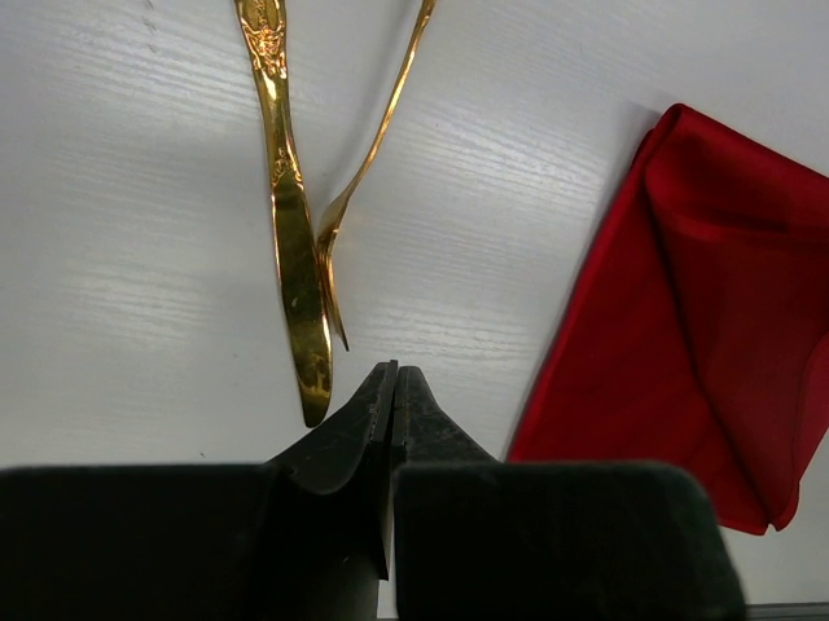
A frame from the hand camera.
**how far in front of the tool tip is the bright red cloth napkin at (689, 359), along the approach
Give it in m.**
Around 0.095 meters to go.

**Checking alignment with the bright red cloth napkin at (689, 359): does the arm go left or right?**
Right, that's it.

